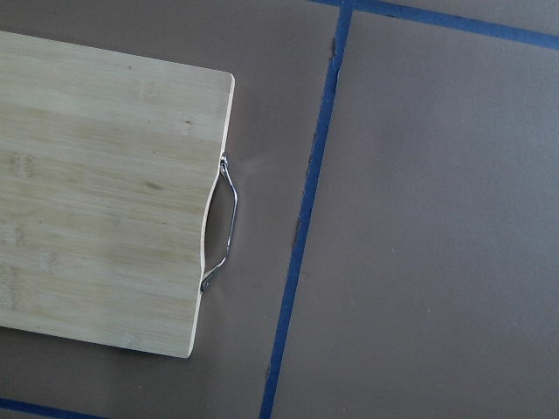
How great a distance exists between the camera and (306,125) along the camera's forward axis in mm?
334

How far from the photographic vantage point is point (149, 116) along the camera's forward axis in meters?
0.322

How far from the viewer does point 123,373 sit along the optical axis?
1.187 ft

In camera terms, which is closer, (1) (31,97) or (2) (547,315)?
(1) (31,97)

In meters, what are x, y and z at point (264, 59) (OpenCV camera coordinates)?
(-0.013, -0.121, 0.328)

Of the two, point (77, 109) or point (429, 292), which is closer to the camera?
point (77, 109)

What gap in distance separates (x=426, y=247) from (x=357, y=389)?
0.142m

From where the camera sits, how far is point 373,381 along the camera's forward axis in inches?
14.18

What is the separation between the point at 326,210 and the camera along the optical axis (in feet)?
1.125

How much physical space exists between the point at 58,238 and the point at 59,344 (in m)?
0.101

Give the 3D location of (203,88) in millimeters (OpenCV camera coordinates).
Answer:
(-61, -95, 321)

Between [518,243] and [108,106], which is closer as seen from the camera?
[108,106]

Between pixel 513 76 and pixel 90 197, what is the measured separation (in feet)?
1.170

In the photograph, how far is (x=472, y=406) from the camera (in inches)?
14.23

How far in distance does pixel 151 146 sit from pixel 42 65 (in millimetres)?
106

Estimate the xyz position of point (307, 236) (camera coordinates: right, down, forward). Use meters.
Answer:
(0.023, 0.025, 0.346)

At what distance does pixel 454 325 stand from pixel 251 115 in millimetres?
252

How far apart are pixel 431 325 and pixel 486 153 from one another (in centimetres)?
15.4

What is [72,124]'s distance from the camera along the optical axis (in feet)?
1.056

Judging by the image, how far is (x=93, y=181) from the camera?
0.326 metres

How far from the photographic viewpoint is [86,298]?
33.9cm
